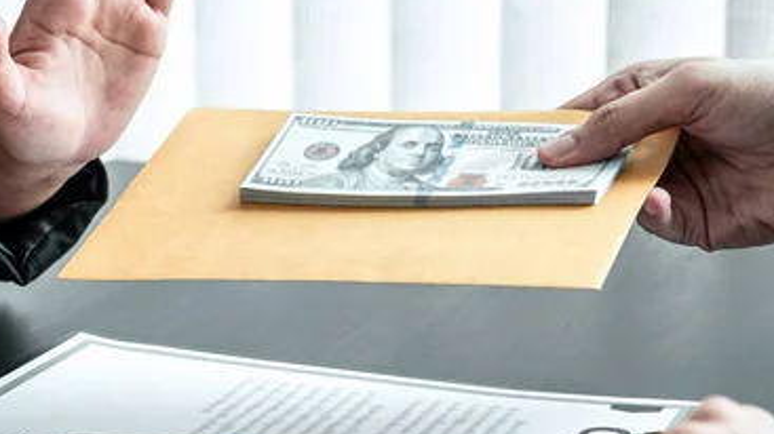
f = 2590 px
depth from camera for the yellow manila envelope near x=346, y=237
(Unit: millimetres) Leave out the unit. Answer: 1056
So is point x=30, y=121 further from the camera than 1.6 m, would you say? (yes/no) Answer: No
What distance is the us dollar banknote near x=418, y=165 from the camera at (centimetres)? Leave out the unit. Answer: 111.9
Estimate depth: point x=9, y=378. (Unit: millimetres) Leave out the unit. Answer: 1103
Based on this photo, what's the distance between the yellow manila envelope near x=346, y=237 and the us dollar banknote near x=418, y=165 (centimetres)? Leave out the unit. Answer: 7.7
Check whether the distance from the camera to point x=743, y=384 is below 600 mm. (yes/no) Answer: No
